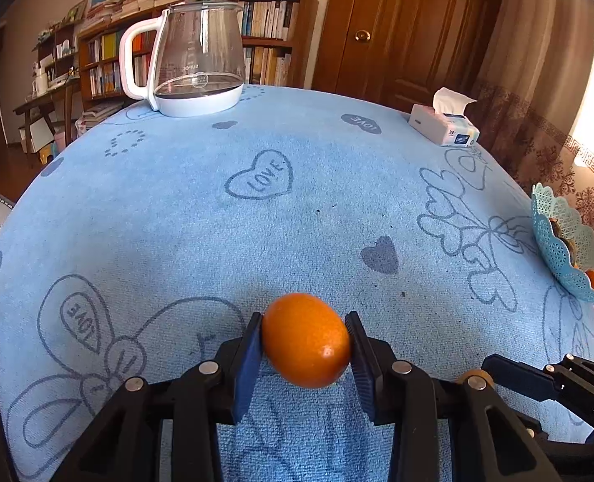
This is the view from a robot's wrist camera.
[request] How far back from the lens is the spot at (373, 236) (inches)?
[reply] about 7.7 in
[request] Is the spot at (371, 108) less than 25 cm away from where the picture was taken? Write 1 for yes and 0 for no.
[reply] 0
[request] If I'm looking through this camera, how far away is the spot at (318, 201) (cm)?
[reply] about 21.5 cm
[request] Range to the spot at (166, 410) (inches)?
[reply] about 2.4 in
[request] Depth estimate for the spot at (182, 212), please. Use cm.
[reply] about 18.4 cm
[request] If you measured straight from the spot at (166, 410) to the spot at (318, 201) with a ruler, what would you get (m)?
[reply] about 0.187 m
